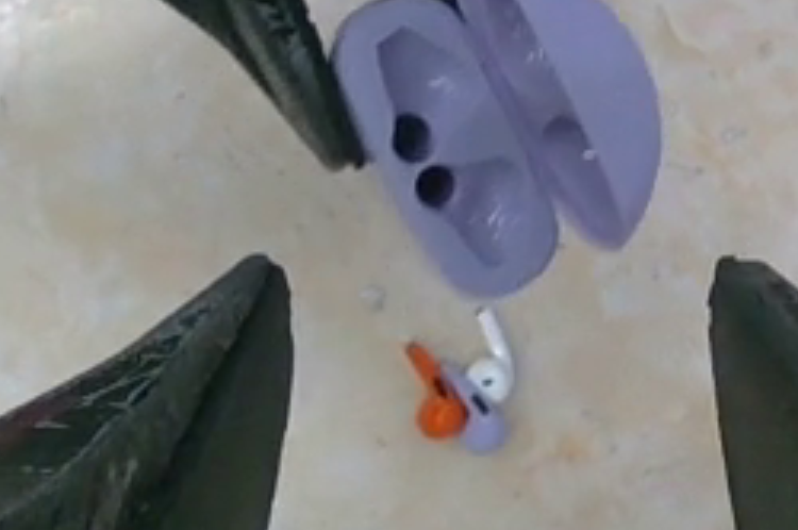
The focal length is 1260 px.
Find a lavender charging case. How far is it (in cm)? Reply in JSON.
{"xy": [502, 106], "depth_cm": 18.8}
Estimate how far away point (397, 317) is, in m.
0.426
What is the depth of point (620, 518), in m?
0.420
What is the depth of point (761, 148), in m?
0.469
